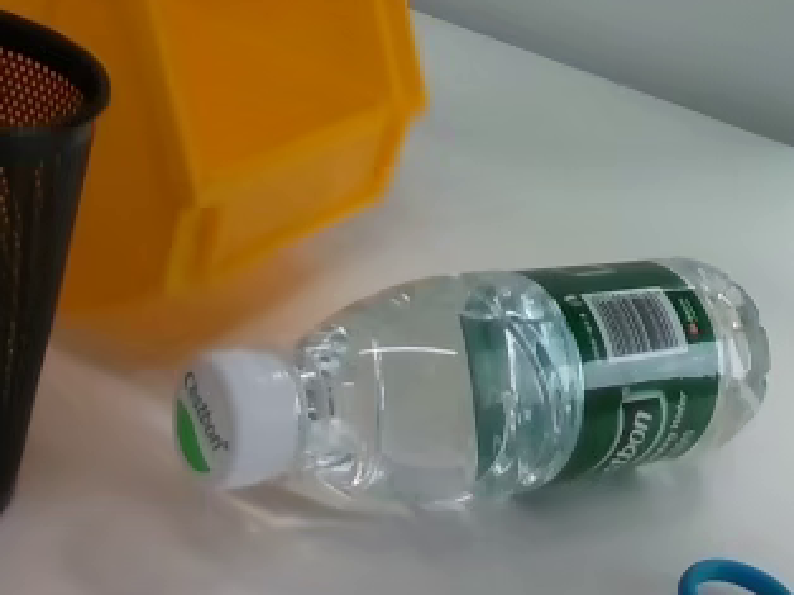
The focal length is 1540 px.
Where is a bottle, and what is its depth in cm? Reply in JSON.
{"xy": [453, 391], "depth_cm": 38.5}
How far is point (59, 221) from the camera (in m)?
0.327
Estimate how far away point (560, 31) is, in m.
0.865
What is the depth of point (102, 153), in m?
0.413
